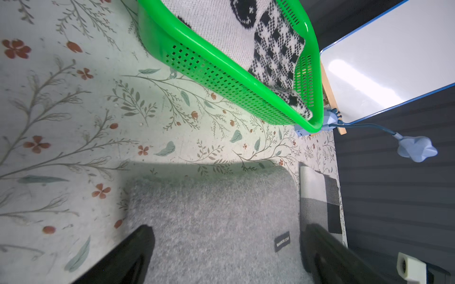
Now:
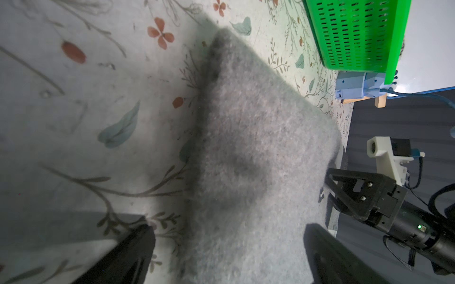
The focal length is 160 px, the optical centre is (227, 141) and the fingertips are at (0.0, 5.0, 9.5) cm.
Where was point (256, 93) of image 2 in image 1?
[159, 211]
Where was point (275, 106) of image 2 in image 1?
[179, 210]
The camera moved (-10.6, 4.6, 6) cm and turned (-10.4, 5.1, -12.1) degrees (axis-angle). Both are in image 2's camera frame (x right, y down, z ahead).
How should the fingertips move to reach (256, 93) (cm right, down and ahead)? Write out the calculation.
Match in image 1: (159, 211)
Lens distortion: small
Without the rotation = (159, 211) rotated by (10.4, -5.1, 12.1) degrees = (135, 164)
Shift in x = 135 − 256 = -121 px
Pixels from centre = 135 − 227 = -92 px
Depth = (focal length × move right − pixels from centre × move ahead) / shift = (160 × (-10.6) − (-92) × 6) / (-121) = (-1696 − (-552)) / (-121) = -1144 / (-121) = 9.5 cm
Right of the camera ≈ 1.7 cm
Down from the camera ≈ -2.7 cm
From the fingertips = (right, down, depth) − fingertips = (1.7, -2.7, 9.5) − (0.0, 5.0, 9.5) = (1.7, -7.7, 0.0) cm
Between the fingers? no
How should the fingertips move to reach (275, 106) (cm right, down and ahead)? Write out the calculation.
Match in image 1: (179, 210)
Lens distortion: small
Without the rotation = (179, 210) rotated by (10.4, -5.1, 12.1) degrees = (156, 167)
Shift in x = 156 − 275 = -119 px
Pixels from centre = 156 − 227 = -71 px
Depth = (focal length × move right − pixels from centre × move ahead) / shift = (160 × (-10.6) − (-71) × 6) / (-119) = (-1696 − (-426)) / (-119) = -1270 / (-119) = 10.7 cm
Right of the camera = (x − centre x) × depth / focal length = (275 − 227) × 10.7 / 160 = 3.2 cm
Down from the camera = (y − centre y) × depth / focal length = (106 − 141) × 10.7 / 160 = -2.3 cm
From the fingertips = (right, down, depth) − fingertips = (3.2, -2.3, 10.7) − (0.0, 5.0, 9.5) = (3.2, -7.3, 1.2) cm
Between the fingers? no
